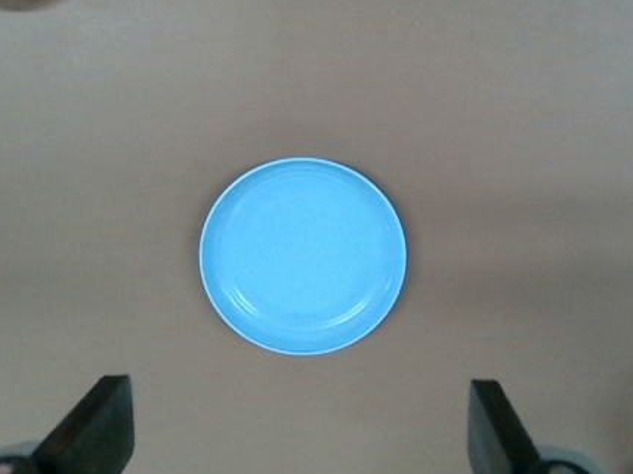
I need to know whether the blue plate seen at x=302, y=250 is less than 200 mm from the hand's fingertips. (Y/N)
N.
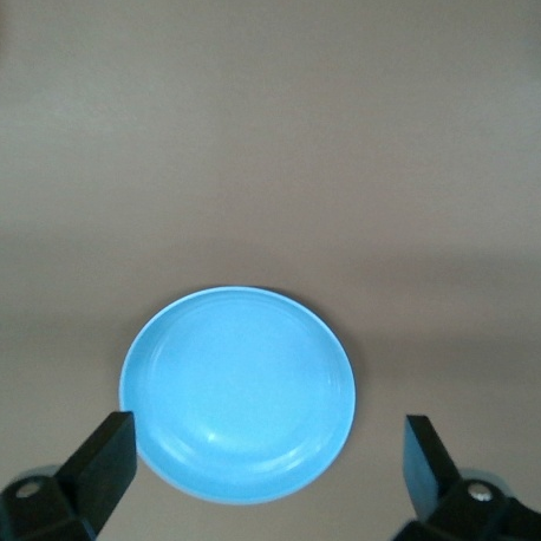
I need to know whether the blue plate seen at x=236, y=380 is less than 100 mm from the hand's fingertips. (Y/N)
N.
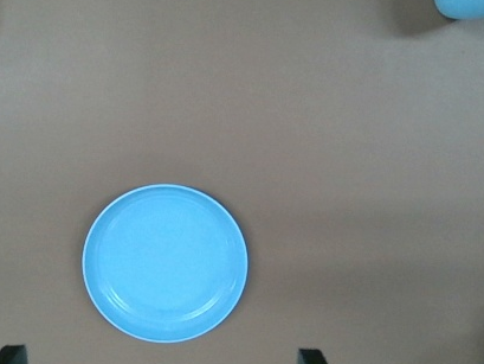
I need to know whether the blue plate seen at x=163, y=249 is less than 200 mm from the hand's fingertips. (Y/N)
N.
